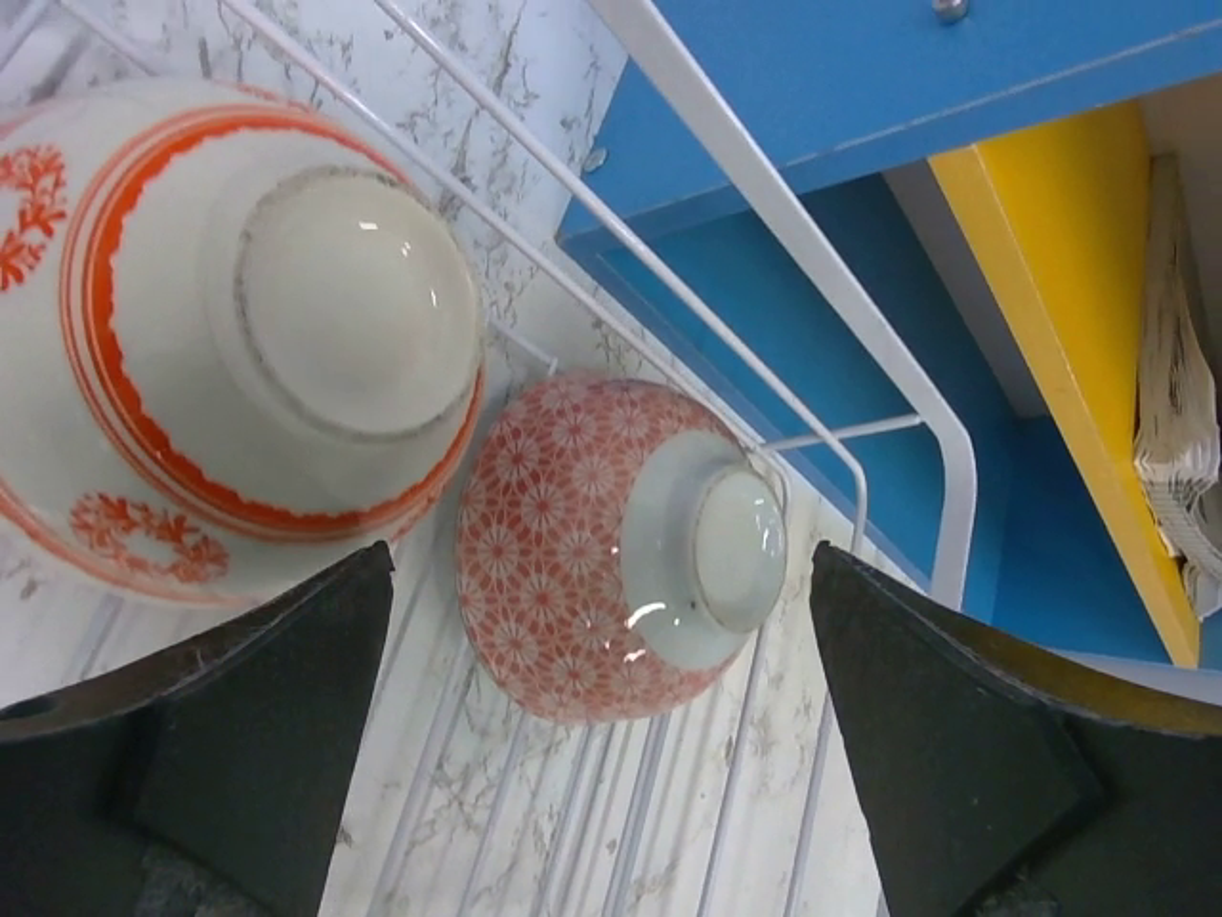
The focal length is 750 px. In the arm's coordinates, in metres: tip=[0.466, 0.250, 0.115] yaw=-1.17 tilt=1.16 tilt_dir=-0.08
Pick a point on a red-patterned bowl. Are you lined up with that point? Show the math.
Red-patterned bowl: at (621, 530)
Where the gripper would land, going straight down: (358, 553)
Error right in the picture ≈ 0.037 m
Error up in the picture ≈ 0.006 m
Picture right, in the arm's axes = (cos(yaw), sin(yaw)) = (cos(-1.17), sin(-1.17)) = (0.390, -0.921)
Picture up, in the arm's axes = (-sin(yaw), cos(yaw)) = (0.921, 0.390)
Move = error right * picture right + error up * picture up = 0.037 * (0.390, -0.921) + 0.006 * (0.921, 0.390) = (0.020, -0.032) m
Target = tip + move = (0.466, 0.250) + (0.020, -0.032) = (0.486, 0.218) m
Length of the move = sqrt(0.020^2 + (-0.032)^2) = 0.038 m
Lined up (within 0.02 m)? 0.038 >= 0.02, so no
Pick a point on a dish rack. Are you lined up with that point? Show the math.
Dish rack: at (722, 144)
Where the gripper would land, going straight down: (358, 553)
Error right in the picture ≈ 0.019 m
Error up in the picture ≈ 0.088 m
Picture right, in the arm's axes = (cos(yaw), sin(yaw)) = (cos(-1.17), sin(-1.17)) = (0.390, -0.921)
Picture up, in the arm's axes = (-sin(yaw), cos(yaw)) = (0.921, 0.390)
Move = error right * picture right + error up * picture up = 0.019 * (0.390, -0.921) + 0.088 * (0.921, 0.390) = (0.088, 0.017) m
Target = tip + move = (0.466, 0.250) + (0.088, 0.017) = (0.554, 0.267) m
Length of the move = sqrt(0.088^2 + 0.017^2) = 0.090 m
Lined up (within 0.02 m)? 0.090 >= 0.02, so no
